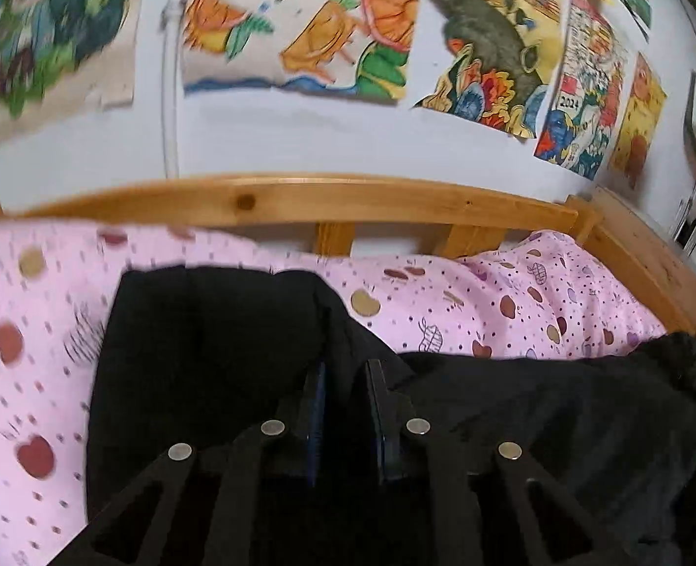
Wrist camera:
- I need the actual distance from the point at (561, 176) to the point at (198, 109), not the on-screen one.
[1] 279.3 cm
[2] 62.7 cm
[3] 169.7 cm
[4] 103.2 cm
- [2] 62.7 cm
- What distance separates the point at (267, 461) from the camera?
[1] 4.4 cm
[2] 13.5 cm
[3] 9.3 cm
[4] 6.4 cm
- [4] 6.4 cm
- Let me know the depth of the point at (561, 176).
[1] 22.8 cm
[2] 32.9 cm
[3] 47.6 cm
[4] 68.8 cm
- [3] 47.6 cm
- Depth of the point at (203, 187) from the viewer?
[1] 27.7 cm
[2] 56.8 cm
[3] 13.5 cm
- [1] 27.7 cm
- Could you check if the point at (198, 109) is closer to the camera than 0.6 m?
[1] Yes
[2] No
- [1] Yes
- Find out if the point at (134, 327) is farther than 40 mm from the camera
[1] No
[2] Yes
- [2] Yes
